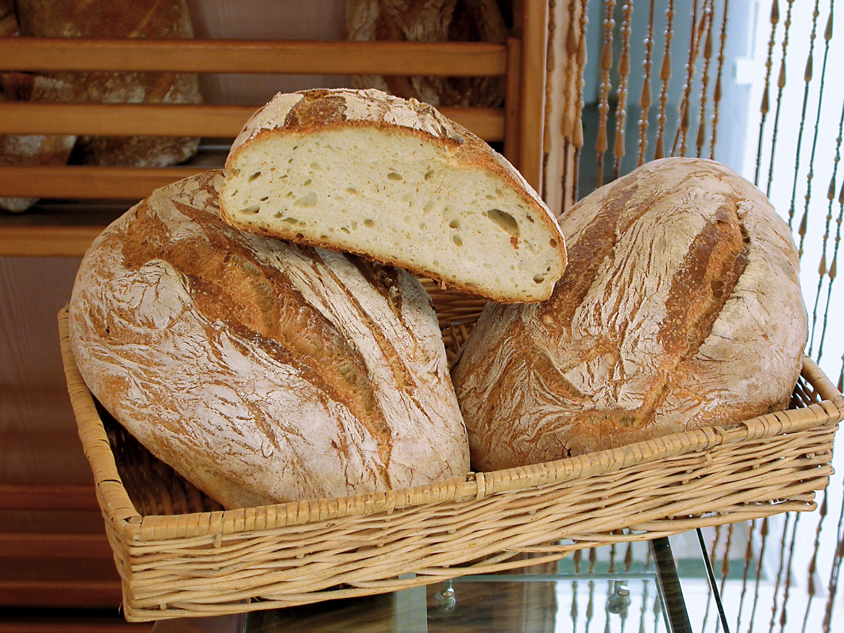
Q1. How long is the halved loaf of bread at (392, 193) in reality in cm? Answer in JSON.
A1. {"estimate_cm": 22.5}

